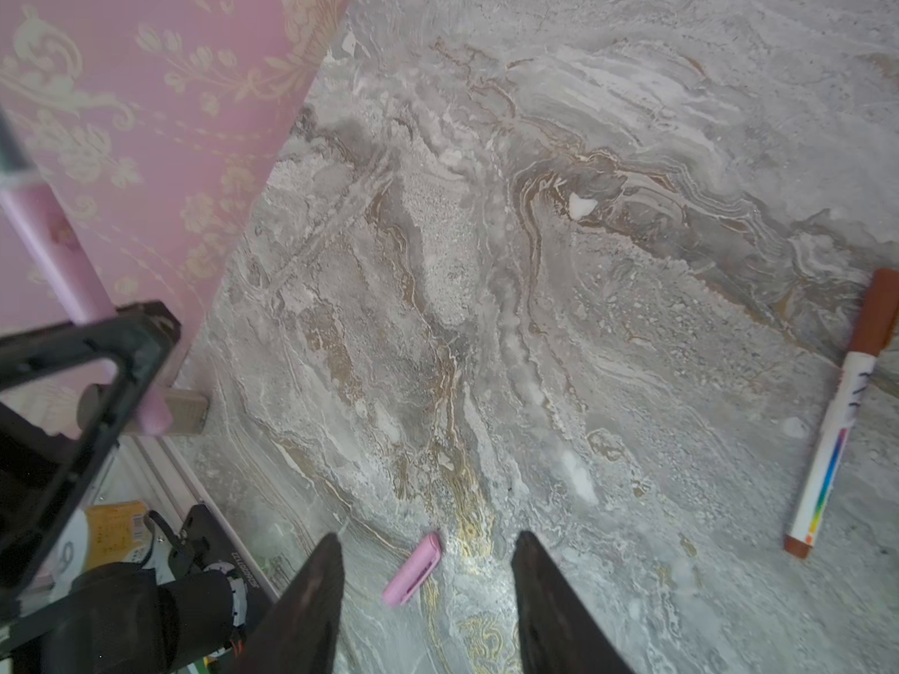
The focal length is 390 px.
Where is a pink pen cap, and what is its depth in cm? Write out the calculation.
Pixel: (420, 565)
Edge pixels: (389, 605), (439, 539)
Apparent size = sqrt((439 - 389)**2 + (605 - 539)**2) = 83 px
Actual size ~ 6.1 cm
Depth = focal length * actual size / apparent size = 390 * 6.1 / 83 = 28.7 cm
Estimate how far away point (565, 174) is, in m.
0.30
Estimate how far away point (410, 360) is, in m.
0.33
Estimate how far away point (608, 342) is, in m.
0.26
